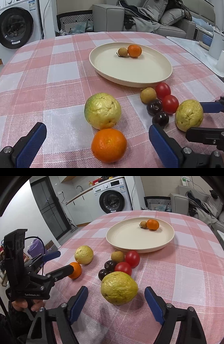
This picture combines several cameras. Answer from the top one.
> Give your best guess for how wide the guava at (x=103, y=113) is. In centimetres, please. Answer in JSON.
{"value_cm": 4.7}
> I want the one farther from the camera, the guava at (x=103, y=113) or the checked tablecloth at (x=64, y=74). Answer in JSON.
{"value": "checked tablecloth"}
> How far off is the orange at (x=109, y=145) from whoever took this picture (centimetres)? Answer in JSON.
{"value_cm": 11.7}
